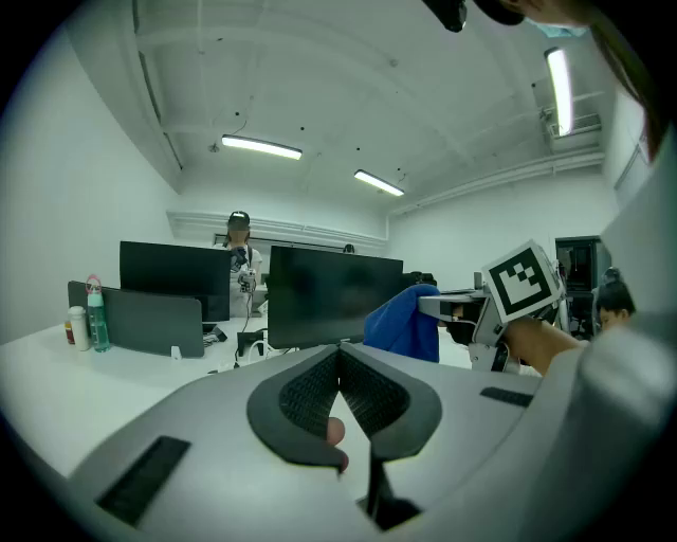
[INFO] range to the spot at (350, 242): 13 ft
[INFO] the spot at (422, 166)-the cloth @ (404, 320) closer to camera: the cloth @ (404, 320)
[INFO] distance from camera to the spot at (316, 227): 11 ft
[INFO] the spot at (459, 262) range from camera: 9 ft
[INFO] the spot at (274, 293) or the spot at (253, 259) farther away: the spot at (253, 259)
[INFO] 3D dist the spot at (459, 262) to the spot at (350, 242): 8 ft
[INFO] range to the spot at (397, 196): 13 ft
